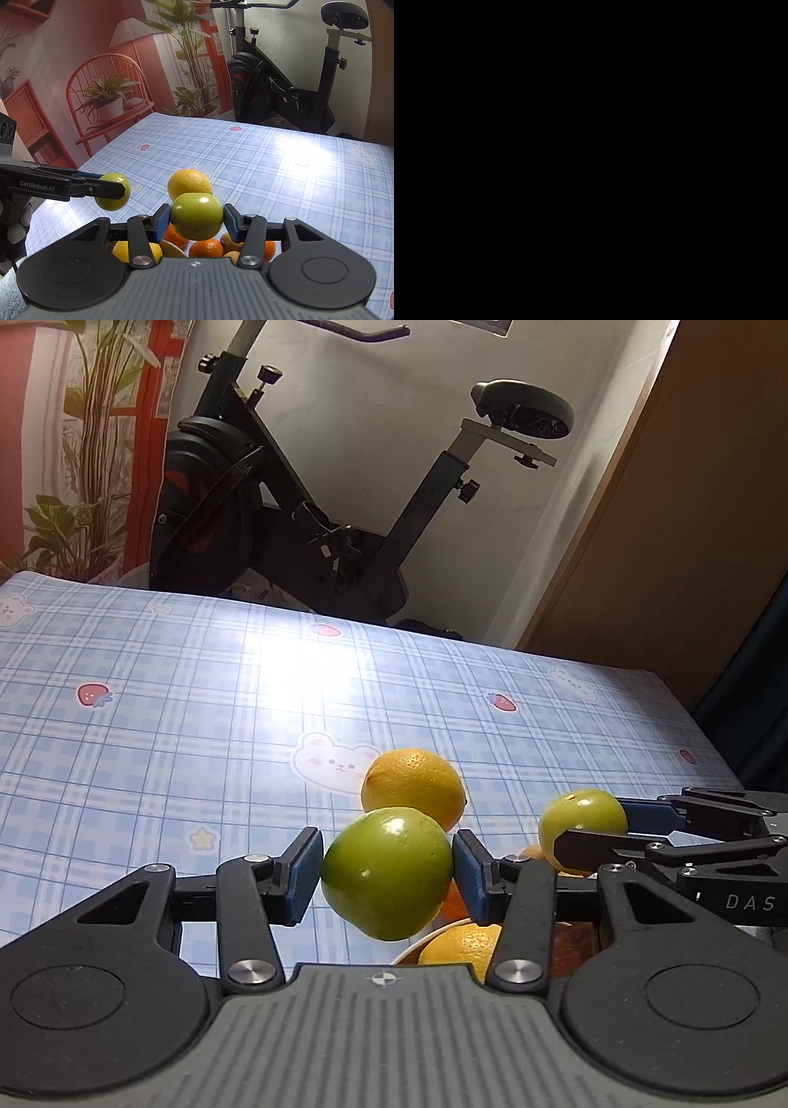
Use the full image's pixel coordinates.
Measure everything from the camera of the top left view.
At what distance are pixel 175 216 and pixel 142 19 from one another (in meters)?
0.941

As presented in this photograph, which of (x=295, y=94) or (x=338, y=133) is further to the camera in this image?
(x=338, y=133)

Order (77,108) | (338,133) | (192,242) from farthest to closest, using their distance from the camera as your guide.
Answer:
(338,133)
(77,108)
(192,242)

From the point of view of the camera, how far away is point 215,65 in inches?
37.72

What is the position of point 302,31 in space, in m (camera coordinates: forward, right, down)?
(0.744, 0.633, -0.787)

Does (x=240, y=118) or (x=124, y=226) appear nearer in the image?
(x=124, y=226)

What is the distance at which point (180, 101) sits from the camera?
0.973 meters

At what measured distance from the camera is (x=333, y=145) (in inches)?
11.07

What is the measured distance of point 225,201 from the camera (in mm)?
258

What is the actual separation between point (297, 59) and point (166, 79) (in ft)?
2.716

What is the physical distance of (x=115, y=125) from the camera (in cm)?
86.2

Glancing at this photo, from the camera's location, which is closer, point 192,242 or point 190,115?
point 192,242

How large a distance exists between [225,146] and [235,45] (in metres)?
0.927

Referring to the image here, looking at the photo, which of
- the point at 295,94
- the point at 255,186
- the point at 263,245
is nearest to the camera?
the point at 263,245

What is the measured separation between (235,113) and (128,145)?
0.921 metres

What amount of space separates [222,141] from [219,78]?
2.533 ft

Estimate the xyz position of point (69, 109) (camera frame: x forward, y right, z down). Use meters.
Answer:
(0.704, -0.610, -0.259)

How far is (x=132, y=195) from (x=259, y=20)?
4.322 feet

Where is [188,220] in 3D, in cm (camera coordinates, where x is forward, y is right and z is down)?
(12.6, -0.5, 4.0)

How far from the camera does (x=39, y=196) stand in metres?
0.107

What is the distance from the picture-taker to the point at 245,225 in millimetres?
98

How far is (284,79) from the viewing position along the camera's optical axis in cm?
79.3

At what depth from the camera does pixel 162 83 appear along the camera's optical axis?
883 millimetres
